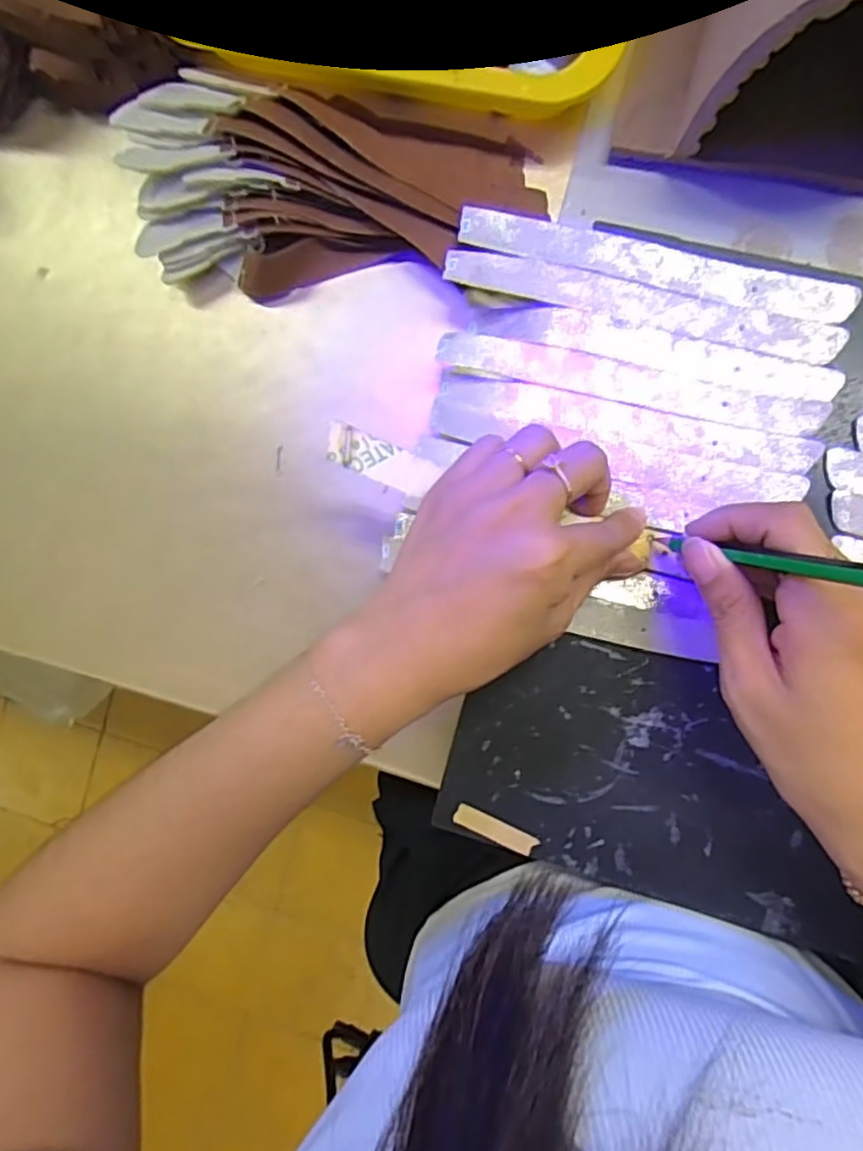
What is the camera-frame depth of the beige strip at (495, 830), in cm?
32.2
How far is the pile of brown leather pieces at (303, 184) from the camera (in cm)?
35.8
